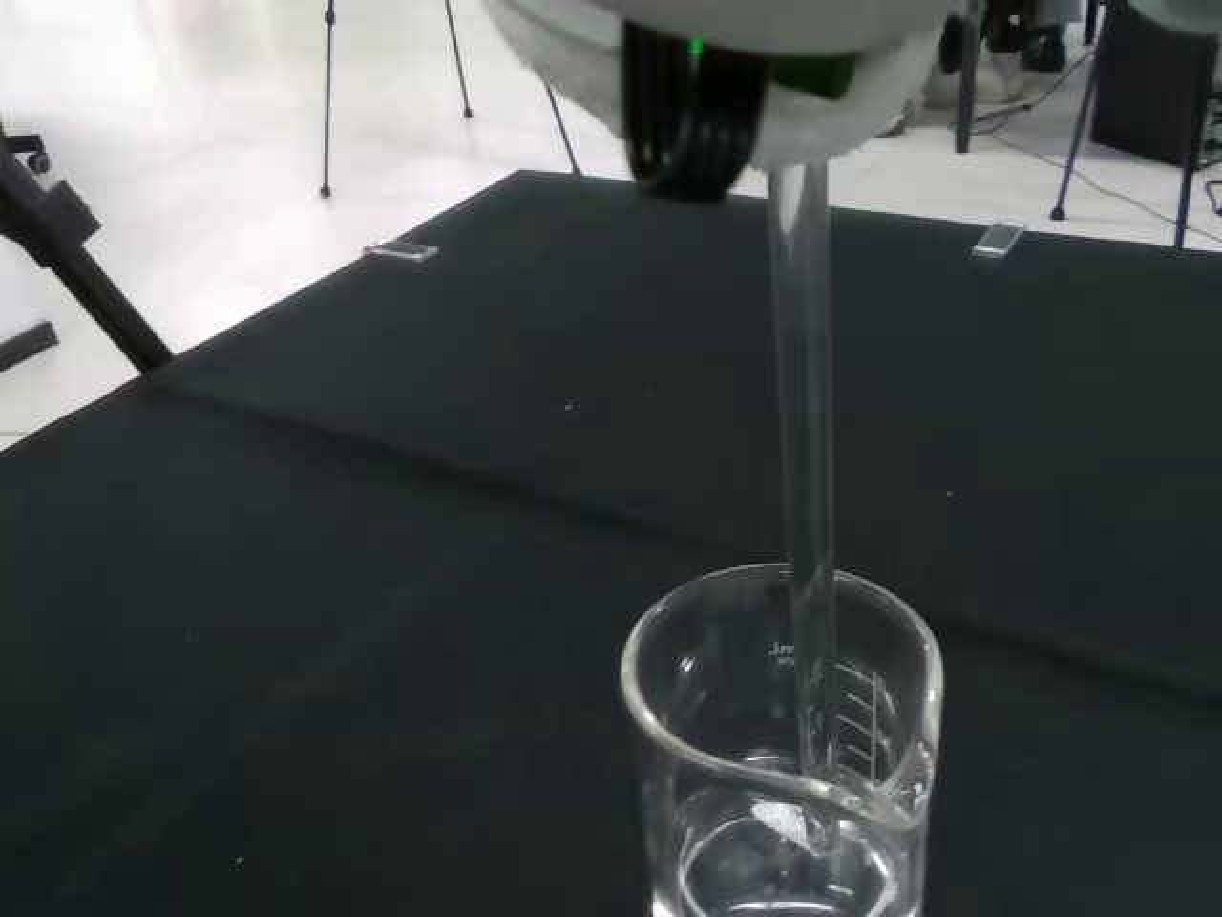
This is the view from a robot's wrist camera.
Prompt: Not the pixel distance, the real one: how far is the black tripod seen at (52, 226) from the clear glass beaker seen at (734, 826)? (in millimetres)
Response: 506

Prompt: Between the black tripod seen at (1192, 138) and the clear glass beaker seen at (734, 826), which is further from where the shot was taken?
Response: black tripod

